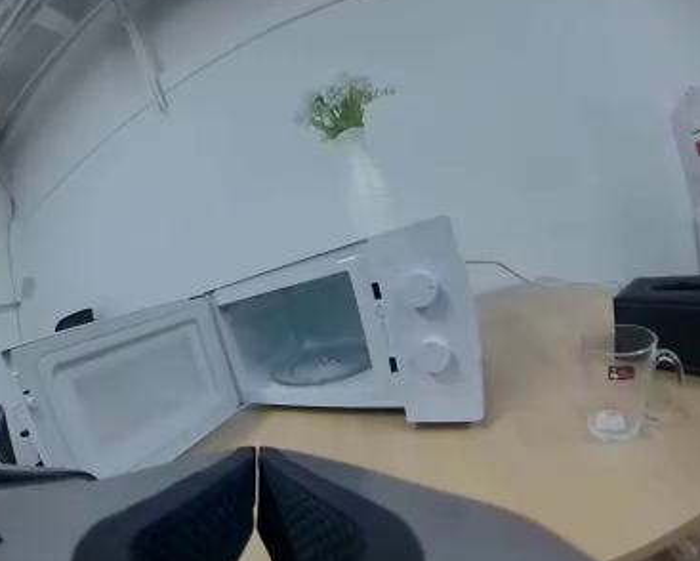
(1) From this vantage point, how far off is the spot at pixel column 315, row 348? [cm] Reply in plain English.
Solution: The spot at pixel column 315, row 348 sits 71.7 centimetres from the camera.
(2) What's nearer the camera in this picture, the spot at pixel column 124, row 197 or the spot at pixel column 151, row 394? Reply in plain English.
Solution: Comparing the spot at pixel column 124, row 197 and the spot at pixel column 151, row 394, the smaller distance from the camera belongs to the spot at pixel column 151, row 394.
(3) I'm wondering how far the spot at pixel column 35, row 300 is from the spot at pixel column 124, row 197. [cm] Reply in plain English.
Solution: The spot at pixel column 124, row 197 and the spot at pixel column 35, row 300 are 129.2 centimetres apart.
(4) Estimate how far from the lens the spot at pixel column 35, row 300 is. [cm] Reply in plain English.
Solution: The spot at pixel column 35, row 300 is at a depth of 132.7 centimetres.
